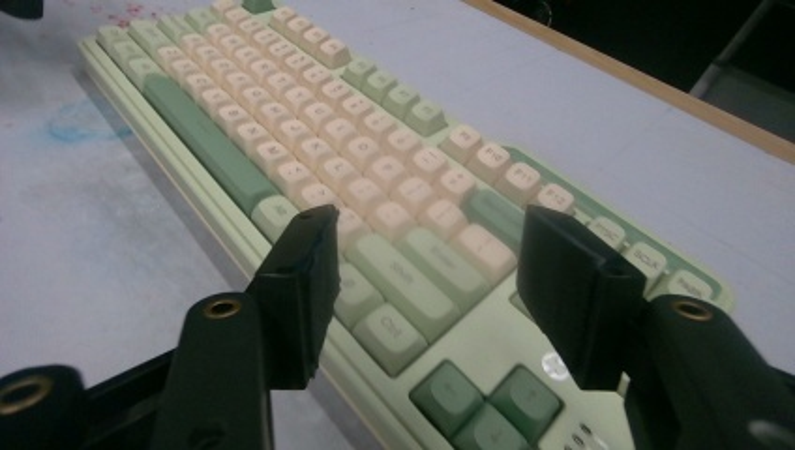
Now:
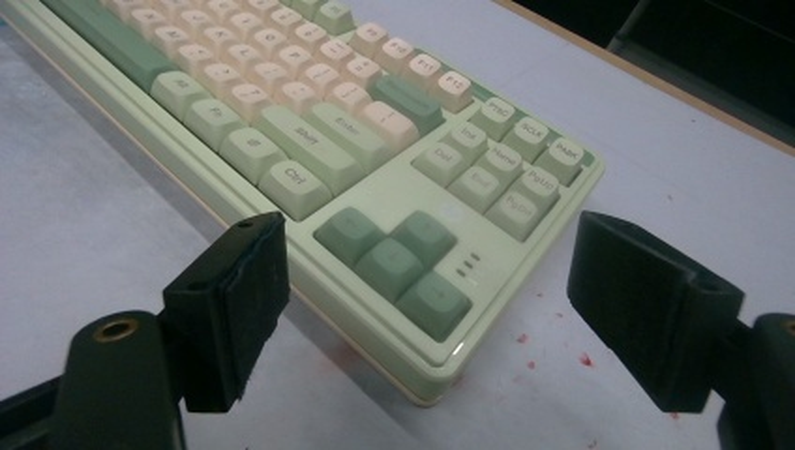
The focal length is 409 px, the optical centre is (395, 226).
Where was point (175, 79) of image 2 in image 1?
[275, 205]
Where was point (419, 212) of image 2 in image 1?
[520, 367]
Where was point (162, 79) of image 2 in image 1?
[262, 206]
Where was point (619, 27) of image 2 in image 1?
[719, 53]
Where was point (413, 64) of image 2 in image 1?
[510, 175]
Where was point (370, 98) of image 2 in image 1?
[466, 220]
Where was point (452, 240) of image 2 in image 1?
[558, 405]
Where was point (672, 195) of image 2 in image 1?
out of view
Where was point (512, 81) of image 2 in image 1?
[610, 162]
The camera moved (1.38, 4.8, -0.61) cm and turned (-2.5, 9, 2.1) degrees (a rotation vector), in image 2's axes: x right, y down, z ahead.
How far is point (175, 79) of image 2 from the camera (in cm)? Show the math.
Match in image 1: (275, 205)
Lens distortion: small
With the camera's turn undone = (275, 205) rotated by (2.5, -9, -2.1) degrees = (200, 191)
Shift in y = 191 - 79 = 112 px
Pixels from centre = 191 - 226 = -35 px
Depth = (focal length * move down - pixels from centre * move ahead) / shift = (409 * 4.8 - (-35) * (-0.61)) / 112 = (1963.2 - 21.35) / 112 = 1941.85 / 112 = 17.3 cm
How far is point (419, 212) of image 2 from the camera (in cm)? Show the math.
Match in image 1: (520, 367)
Lens distortion: small
With the camera's turn undone = (520, 367) rotated by (2.5, -9, -2.1) degrees = (456, 339)
Shift in y = 339 - 212 = 127 px
Pixels from centre = 339 - 226 = 113 px
Depth = (focal length * move down - pixels from centre * move ahead) / shift = (409 * 4.8 - 113 * (-0.61)) / 127 = (1963.2 - (-68.93)) / 127 = 2032.13 / 127 = 16.0 cm
